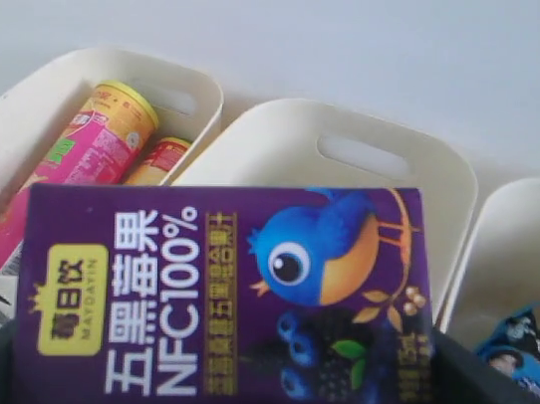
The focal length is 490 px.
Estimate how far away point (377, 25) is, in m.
0.345
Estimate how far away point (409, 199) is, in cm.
9.1
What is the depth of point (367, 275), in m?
0.087
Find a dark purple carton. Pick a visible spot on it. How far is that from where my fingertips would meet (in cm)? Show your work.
Where the fingertips would meet: at (221, 347), depth ≈ 12.0 cm
Dark purple carton: at (175, 303), depth ≈ 8.4 cm
Ahead = object depth - fingertip depth = 8.4 - 12.0 = -3.6 cm
Right of the fingertips ≈ -0.8 cm
Down from the fingertips ≈ -1.7 cm
Total distance = √(ahead² + right² + down²) = √((-3.6)² + (-0.8)² + (-1.7)²) = 4.1 cm
